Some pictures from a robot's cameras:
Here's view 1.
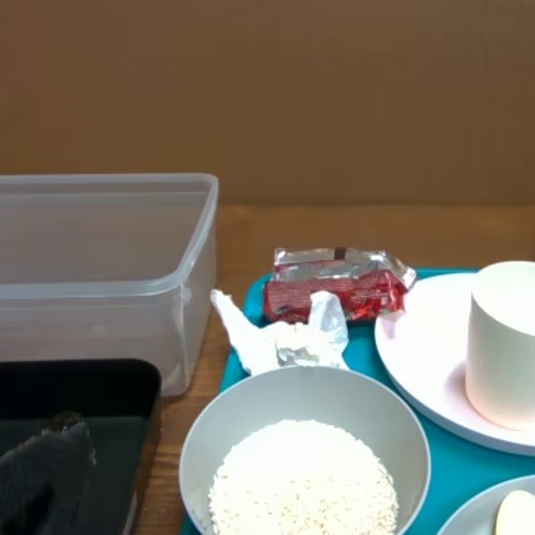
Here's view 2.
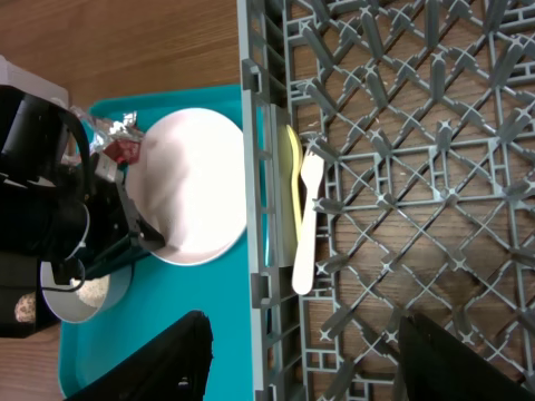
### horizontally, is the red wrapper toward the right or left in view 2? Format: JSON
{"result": "left"}

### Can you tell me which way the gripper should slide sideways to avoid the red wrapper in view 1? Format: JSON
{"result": "left"}

